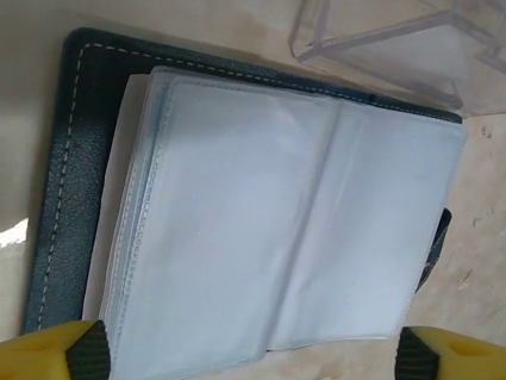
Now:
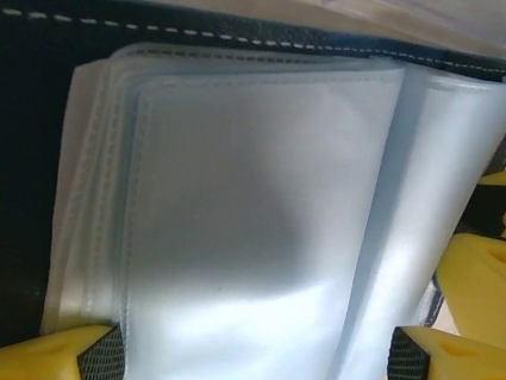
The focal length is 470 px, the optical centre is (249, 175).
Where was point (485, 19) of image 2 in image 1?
[412, 77]
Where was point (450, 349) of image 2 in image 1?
on the gripper
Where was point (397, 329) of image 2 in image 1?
on the gripper
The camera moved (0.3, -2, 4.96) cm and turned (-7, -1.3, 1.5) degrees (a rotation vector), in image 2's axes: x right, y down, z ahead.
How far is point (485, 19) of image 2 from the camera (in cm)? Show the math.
Match in image 1: (412, 77)
Lens distortion: small
Corrected for the turn = (412, 77) rotated by (7, 1.3, -1.5) degrees = (426, 9)
Parallax in x = 426 − 485 = -59 px
Pixels from centre = 426 − 249 = 177 px
Depth = (focal length × move right − pixels from centre × move ahead) / parallax = (470 × 0.3 − 177 × 4.96) / (-59) = (141 − 877.92) / (-59) = -736.92 / (-59) = 12.5 cm
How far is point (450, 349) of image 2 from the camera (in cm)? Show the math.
Match in image 1: it moves with the camera, so can't triangulate
Estimated depth ≈ 7.9 cm
